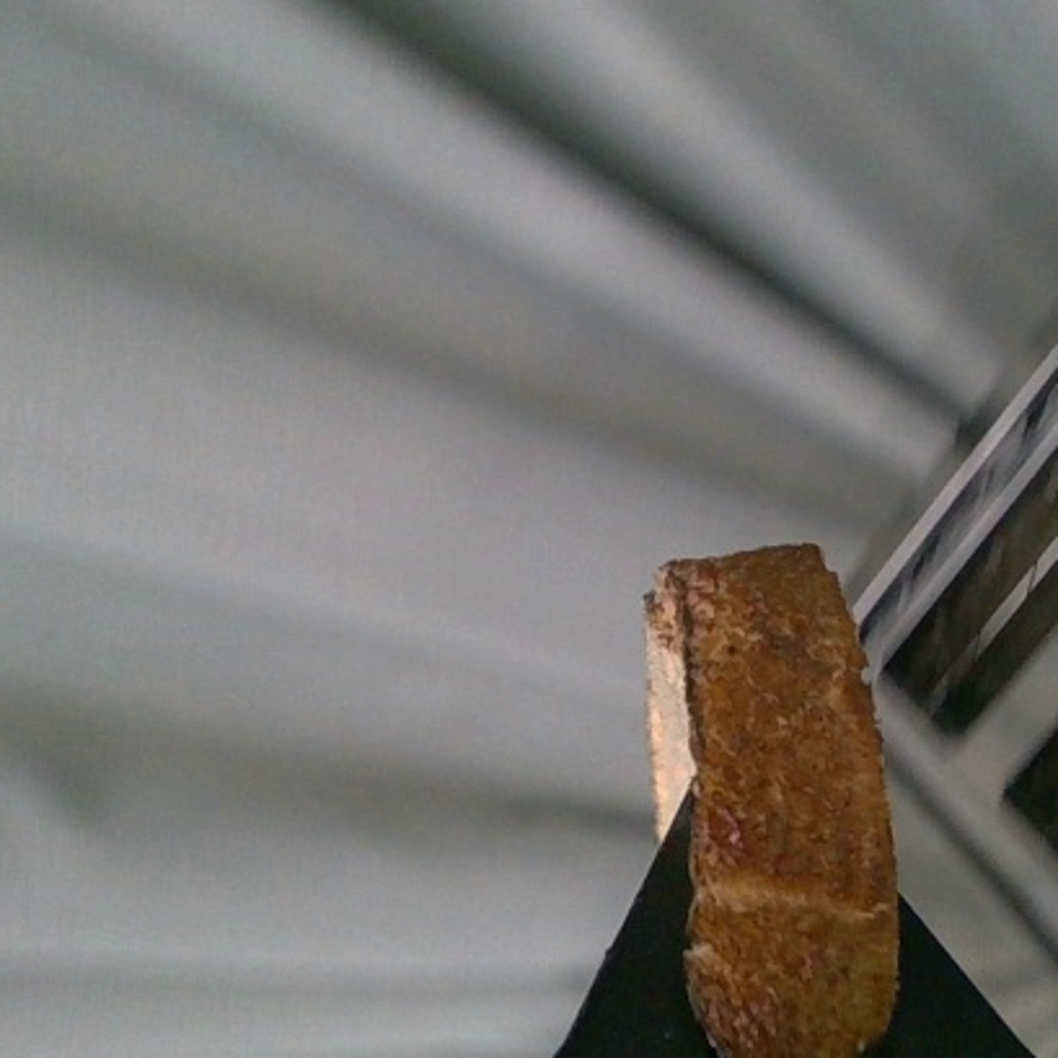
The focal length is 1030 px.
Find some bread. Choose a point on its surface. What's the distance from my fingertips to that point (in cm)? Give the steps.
Where the fingertips would meet: pixel (716, 804), depth ~ 10.0 cm
Bread: pixel (764, 710), depth ~ 7.8 cm
Forward = object depth - fingertip depth = 7.8 - 10.0 = -2.2 cm
Right of the fingertips ~ 0.2 cm
Down from the fingertips ~ -1.2 cm
Straight-line distance = sqrt(forward**2 + right**2 + down**2) = sqrt((-2.2)**2 + 0.2**2 + (-1.2)**2) = 2.5 cm
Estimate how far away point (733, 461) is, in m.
0.413
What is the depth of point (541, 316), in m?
0.360
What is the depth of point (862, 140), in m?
0.381
